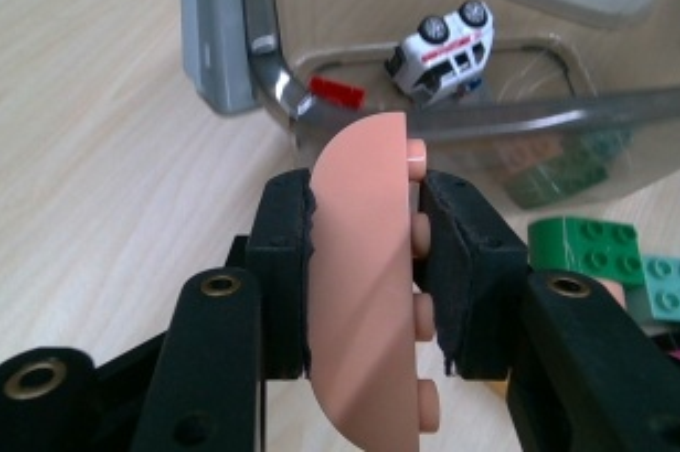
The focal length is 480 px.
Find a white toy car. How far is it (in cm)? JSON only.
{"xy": [436, 62], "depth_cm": 26.1}
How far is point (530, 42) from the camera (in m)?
0.321
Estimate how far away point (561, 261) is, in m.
0.239
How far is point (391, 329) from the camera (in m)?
0.092
